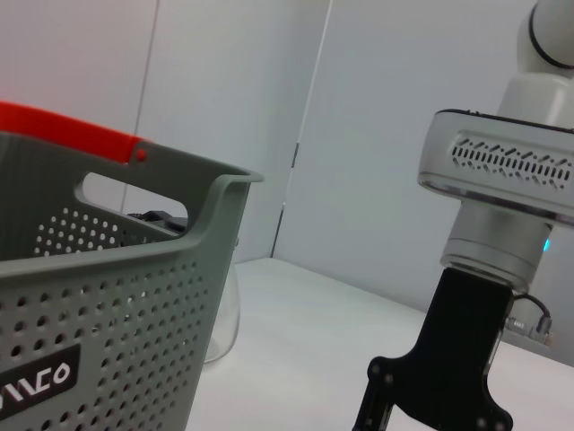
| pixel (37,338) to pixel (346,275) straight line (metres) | 0.73 |
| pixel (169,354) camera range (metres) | 0.32 |
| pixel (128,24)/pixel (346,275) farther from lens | pixel (346,275) |
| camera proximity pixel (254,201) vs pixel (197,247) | pixel (197,247) |
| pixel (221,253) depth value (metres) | 0.34 |
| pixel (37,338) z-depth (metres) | 0.22 |
